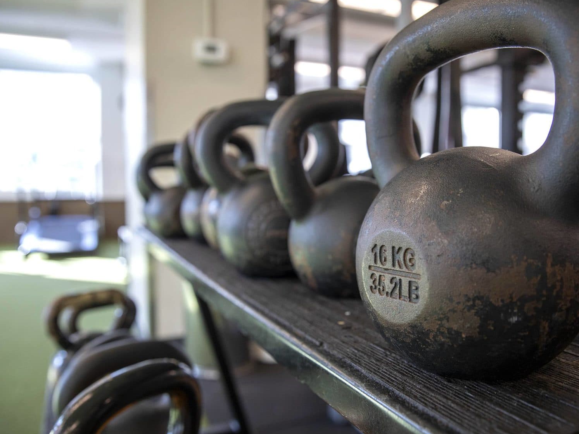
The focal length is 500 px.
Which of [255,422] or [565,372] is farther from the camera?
[255,422]

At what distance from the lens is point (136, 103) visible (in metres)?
3.07

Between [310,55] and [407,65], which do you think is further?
[310,55]

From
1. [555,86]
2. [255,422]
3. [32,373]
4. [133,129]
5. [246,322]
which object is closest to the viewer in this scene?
[555,86]

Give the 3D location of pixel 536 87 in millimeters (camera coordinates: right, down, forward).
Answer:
(4879, -2562, 9691)

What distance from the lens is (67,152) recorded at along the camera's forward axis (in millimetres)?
8872

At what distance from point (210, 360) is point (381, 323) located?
229cm

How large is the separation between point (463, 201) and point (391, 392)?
146 millimetres

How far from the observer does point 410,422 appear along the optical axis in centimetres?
32

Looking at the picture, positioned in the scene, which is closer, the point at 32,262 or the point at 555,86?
the point at 555,86

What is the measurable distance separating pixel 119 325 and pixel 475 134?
9962 millimetres

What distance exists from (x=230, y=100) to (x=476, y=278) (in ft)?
8.44

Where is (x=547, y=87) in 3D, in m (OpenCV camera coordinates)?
(5.21, -2.62, 9.92)

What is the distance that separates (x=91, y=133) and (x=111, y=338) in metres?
8.19

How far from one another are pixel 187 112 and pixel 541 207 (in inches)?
101

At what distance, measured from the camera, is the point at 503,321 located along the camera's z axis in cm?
34

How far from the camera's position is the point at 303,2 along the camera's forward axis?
3.38 m

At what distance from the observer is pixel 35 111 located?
870 centimetres

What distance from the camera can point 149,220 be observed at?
1541 mm

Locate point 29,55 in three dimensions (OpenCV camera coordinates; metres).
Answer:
(-4.09, -2.54, 8.15)

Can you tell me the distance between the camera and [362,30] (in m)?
6.61

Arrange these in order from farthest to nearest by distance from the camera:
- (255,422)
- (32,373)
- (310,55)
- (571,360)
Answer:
(310,55) → (32,373) → (255,422) → (571,360)

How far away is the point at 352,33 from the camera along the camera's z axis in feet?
22.1
